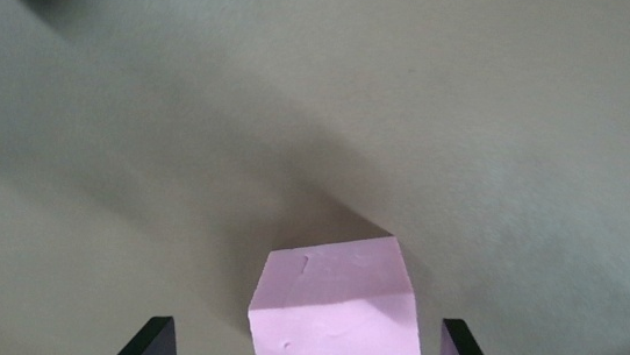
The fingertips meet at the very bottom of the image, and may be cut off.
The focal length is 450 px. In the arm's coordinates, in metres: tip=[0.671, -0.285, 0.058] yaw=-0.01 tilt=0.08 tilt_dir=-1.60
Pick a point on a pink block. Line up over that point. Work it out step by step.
Pink block: pixel (335, 342)
Spot straight below the gripper: (308, 340)
Error right in the image ≈ 0.010 m
Error up in the image ≈ -0.001 m
Image right, in the arm's axes = (cos(yaw), sin(yaw)) = (cos(-0.01), sin(-0.01)) = (1.000, -0.010)
Image up, in the arm's axes = (-sin(yaw), cos(yaw)) = (0.010, 1.000)
Move = error right × image right + error up × image up = 0.010 × (1.000, -0.010) + (-0.001) × (0.010, 1.000) = (0.010, -0.001) m
Target = tip + move = (0.671, -0.285) + (0.010, -0.001) = (0.681, -0.286) m
Length of the move = √(0.010² + (-0.001)²) = 0.010 m
Lined up already (within 0.02 m)? 0.010 < 0.02, so yes
